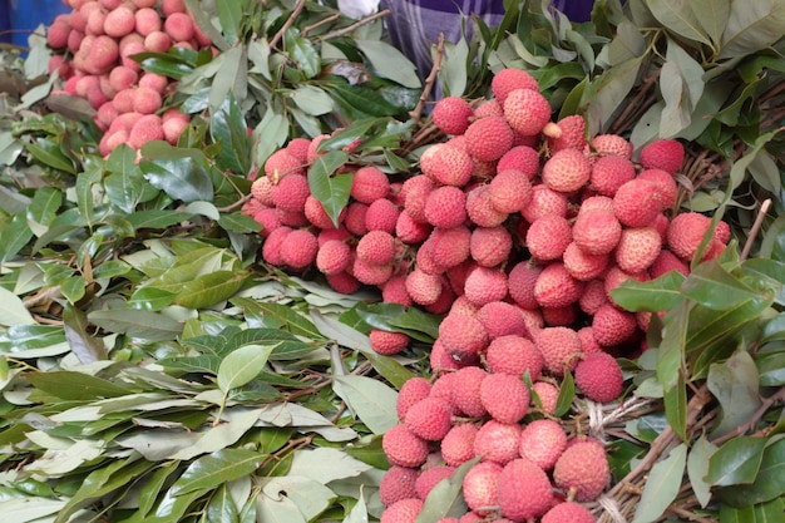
- is the lychee fruit @ (582, 470) thinner than 7 centimetres across
- Yes.
- narrower than 7.1 centimetres, the lychee @ (600, 376)?
- Yes.
- how far is the green leaf @ (137, 324) from the lychee fruit @ (582, 470) in real life
Report lengths in cm. Round it.
- 37 centimetres.
- distance camera the lychee @ (600, 376)
Report lengths in cm. Round it.
- 66 centimetres.
- What's the depth of the green leaf @ (137, 324) in this frame? Report lengths in cm. Round it.
- 83 centimetres.
- Which object, the lychee fruit @ (582, 470) or the twig @ (429, 80), has more distance to the camera?
- The twig.
